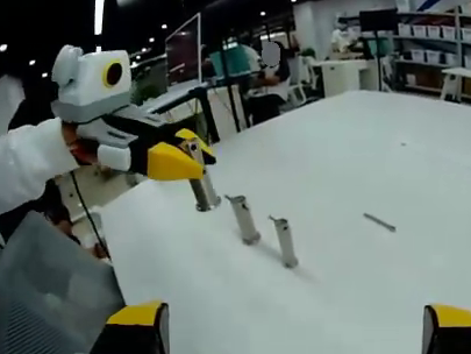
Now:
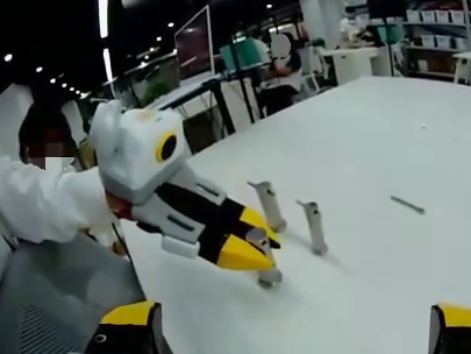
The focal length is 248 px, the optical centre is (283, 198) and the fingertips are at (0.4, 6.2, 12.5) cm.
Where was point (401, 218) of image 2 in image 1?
[372, 235]
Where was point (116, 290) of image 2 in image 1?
[96, 291]
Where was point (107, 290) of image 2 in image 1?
[87, 291]
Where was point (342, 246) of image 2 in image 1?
[313, 260]
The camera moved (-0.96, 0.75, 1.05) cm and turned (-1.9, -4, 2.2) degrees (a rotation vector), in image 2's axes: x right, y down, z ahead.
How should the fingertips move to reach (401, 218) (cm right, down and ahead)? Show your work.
Same point in image 1: (372, 235)
Lens distortion: too large to triangulate
Depth by eye ≈ 27.5 cm
Right of the camera ≈ 14.2 cm
Down from the camera ≈ 2.3 cm
Offset = (right, down, depth) - fingertips = (14.2, 2.3, 27.5) - (0.4, 6.2, 12.5) = (13.8, -3.9, 15.0) cm
Would closing now pinch that exact spot? no
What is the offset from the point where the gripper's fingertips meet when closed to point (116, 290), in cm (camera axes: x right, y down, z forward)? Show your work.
Same point in image 1: (96, 291)
Lens distortion: too large to triangulate
Depth by eye ≈ 25.8 cm
Right of the camera ≈ -22.3 cm
Down from the camera ≈ 12.2 cm
Offset = (right, down, depth) - fingertips = (-22.3, 12.2, 25.8) - (0.4, 6.2, 12.5) = (-22.7, 6.0, 13.3) cm
Would closing now pinch that exact spot? no
